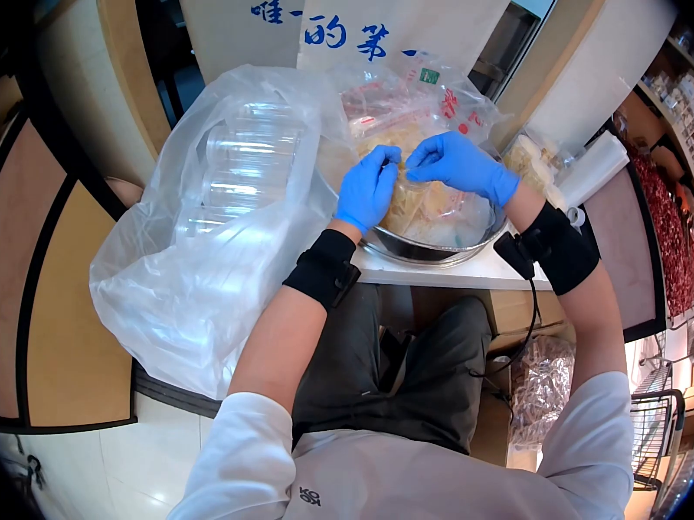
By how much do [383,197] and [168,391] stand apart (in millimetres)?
1007

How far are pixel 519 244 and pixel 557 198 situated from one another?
26.9 centimetres

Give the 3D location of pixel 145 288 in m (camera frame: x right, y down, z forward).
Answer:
(-0.200, 0.029, 0.207)

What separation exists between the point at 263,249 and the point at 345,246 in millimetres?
110

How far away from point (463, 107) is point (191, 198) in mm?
581

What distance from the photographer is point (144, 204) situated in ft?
1.106

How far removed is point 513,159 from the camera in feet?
1.704

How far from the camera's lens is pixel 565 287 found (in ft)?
0.805

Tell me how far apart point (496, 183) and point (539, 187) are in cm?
31.8

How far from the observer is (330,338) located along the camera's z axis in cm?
48.2

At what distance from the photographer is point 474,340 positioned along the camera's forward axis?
519mm

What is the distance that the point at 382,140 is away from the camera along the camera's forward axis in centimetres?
51.0

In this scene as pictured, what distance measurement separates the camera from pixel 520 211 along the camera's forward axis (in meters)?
0.263

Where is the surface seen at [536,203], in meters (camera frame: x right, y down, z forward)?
(0.221, -0.065, 0.248)

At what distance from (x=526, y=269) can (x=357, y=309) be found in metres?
0.314

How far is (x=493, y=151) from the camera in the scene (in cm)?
55.2

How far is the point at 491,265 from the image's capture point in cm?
51.0

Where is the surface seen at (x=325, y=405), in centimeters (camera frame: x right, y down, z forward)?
(-4.0, 26.3, 43.0)
